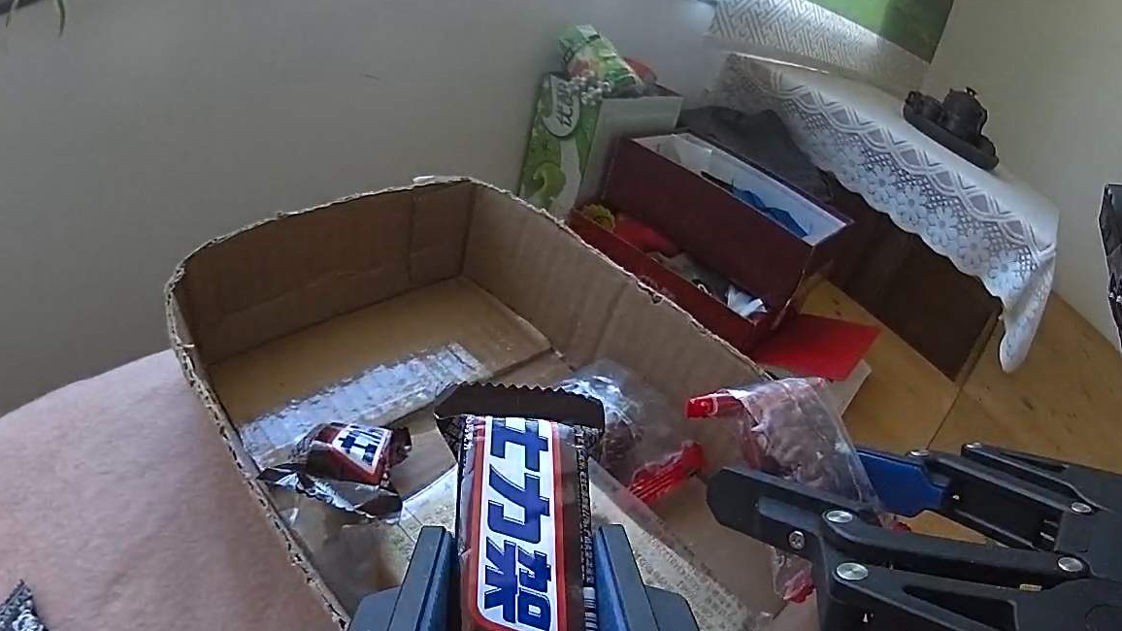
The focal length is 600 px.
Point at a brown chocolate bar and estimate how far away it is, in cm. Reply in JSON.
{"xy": [520, 627], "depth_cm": 9.8}
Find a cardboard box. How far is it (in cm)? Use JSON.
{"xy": [352, 308], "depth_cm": 29.6}
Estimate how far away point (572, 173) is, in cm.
79.4
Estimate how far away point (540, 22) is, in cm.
69.3
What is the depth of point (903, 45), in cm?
130.2
